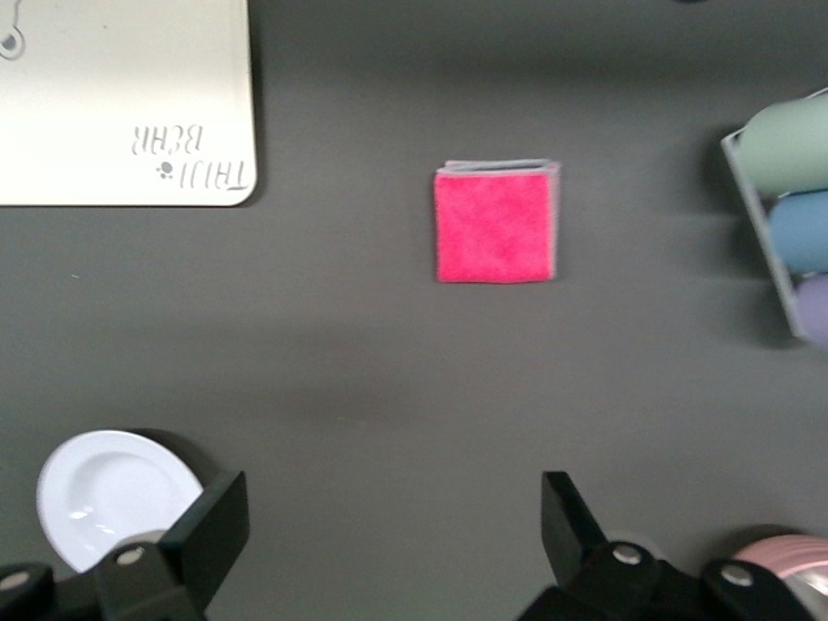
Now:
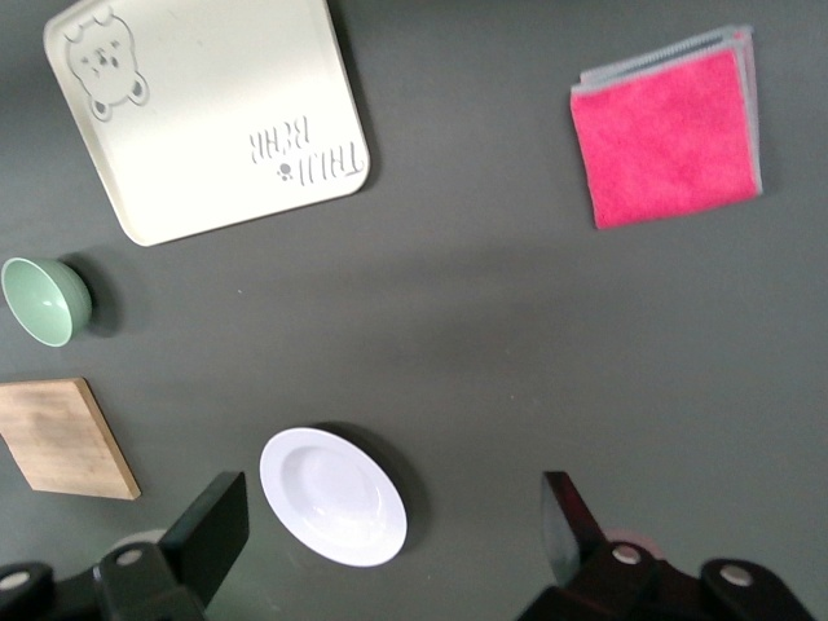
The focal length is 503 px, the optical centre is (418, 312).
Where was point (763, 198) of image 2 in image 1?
[554, 282]
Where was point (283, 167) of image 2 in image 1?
[165, 165]
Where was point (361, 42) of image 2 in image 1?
[272, 81]
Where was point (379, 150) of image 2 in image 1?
[267, 175]
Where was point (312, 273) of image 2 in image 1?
[168, 273]
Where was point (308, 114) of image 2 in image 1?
[205, 125]
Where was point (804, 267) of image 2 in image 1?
[573, 338]
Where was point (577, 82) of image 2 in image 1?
[442, 166]
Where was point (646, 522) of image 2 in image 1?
[438, 542]
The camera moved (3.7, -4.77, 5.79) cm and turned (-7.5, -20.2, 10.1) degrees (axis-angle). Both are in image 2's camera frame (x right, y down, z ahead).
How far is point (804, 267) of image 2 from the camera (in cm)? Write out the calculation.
Same point in image 1: (573, 338)
Lens distortion: small
Without the rotation = (573, 338) rotated by (7.5, 20.2, -10.1) degrees = (799, 219)
Shift in y = 219 − 267 = -48 px
Pixels from centre = 219 − 312 = -93 px
Depth = (focal length × move down − pixels from centre × move ahead) / shift = (503 × (-4.77) − (-93) × 5.79) / (-48) = (-2399.31 − (-538.47)) / (-48) = -1860.84 / (-48) = 38.8 cm
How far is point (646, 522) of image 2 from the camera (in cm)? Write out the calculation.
Same point in image 1: (438, 542)
Lens distortion: small
Without the rotation = (438, 542) rotated by (7.5, 20.2, -10.1) degrees = (657, 460)
Shift in y = 460 − 522 = -62 px
Pixels from centre = 460 − 312 = 148 px
Depth = (focal length × move down − pixels from centre × move ahead) / shift = (503 × (-4.77) − 148 × 5.79) / (-62) = (-2399.31 − 856.92) / (-62) = -3256.23 / (-62) = 52.5 cm
